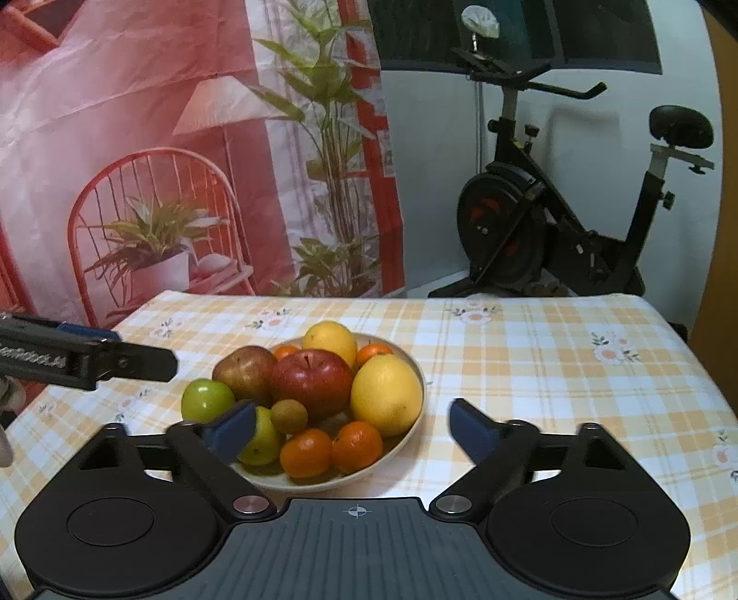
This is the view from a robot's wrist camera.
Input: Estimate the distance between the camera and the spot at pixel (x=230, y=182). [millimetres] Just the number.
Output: 716
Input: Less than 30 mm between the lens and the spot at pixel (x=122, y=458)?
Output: no
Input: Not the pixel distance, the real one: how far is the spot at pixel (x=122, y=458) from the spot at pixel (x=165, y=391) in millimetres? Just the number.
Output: 353
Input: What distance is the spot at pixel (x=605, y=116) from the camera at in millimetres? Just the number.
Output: 818
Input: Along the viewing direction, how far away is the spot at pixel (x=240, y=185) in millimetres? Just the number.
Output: 734
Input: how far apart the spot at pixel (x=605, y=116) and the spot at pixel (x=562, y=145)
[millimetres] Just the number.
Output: 256
